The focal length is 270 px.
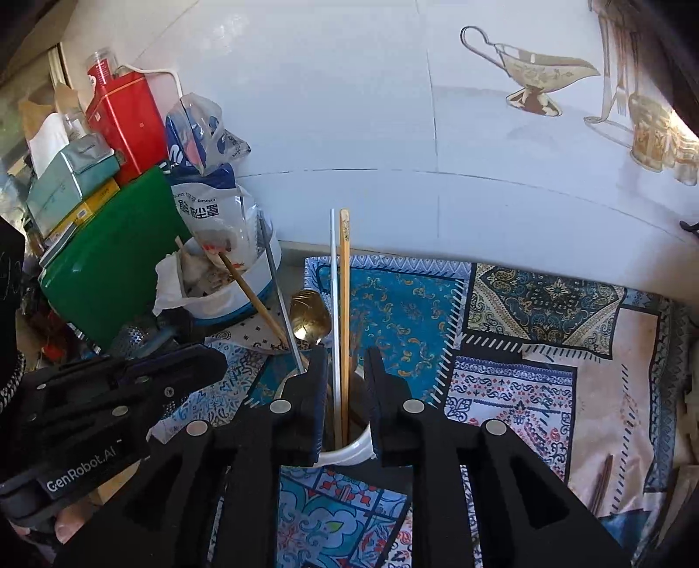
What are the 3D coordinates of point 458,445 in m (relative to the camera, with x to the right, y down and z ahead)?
(0.033, 0.045, 0.062)

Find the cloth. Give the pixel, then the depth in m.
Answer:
[546, 372], 0.246 m

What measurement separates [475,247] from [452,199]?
0.072 metres

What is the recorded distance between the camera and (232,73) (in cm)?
23.3

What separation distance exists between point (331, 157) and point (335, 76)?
0.330 feet

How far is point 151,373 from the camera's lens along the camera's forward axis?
9.7 centimetres

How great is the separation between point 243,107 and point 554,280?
449mm

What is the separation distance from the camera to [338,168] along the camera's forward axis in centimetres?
30.1

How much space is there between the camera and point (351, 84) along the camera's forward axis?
0.214m

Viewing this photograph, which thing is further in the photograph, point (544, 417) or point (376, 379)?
point (544, 417)

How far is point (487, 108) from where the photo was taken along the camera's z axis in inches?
7.01

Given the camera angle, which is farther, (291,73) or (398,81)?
(291,73)

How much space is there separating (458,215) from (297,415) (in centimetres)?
28.1

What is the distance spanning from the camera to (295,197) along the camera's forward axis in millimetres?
364

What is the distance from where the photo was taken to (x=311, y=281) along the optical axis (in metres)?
0.378

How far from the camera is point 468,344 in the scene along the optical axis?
30.1 centimetres

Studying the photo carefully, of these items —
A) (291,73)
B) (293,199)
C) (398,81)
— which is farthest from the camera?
(293,199)

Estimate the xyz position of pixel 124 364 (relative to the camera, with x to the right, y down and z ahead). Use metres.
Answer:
(-0.119, 0.041, 0.108)
